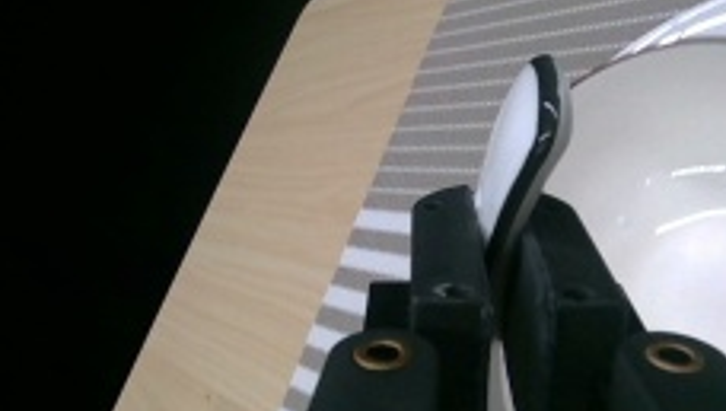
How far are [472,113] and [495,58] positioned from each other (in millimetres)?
33

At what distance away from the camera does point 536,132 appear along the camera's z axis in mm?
90

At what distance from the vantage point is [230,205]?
51.5 centimetres

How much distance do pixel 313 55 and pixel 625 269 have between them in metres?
0.357

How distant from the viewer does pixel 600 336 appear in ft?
0.235

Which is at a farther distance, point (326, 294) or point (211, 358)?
point (211, 358)

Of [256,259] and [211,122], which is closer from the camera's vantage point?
[256,259]

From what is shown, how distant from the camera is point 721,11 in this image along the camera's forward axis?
23.8cm

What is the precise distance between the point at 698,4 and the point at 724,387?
254 mm

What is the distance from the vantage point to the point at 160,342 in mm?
503

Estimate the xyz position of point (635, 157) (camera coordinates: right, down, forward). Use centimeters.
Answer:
(8.4, -1.5, 20.7)

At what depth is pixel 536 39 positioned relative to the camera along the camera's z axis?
339 millimetres

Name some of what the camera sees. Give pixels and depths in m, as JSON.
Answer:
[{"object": "cup", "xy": [714, 205], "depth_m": 0.204}, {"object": "handle", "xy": [526, 151], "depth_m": 0.091}]

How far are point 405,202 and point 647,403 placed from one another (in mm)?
302

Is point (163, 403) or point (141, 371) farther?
point (141, 371)

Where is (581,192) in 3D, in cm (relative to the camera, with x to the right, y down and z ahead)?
(6.9, -0.4, 21.5)

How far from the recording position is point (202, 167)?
1.166m

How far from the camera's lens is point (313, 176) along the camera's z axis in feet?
1.458
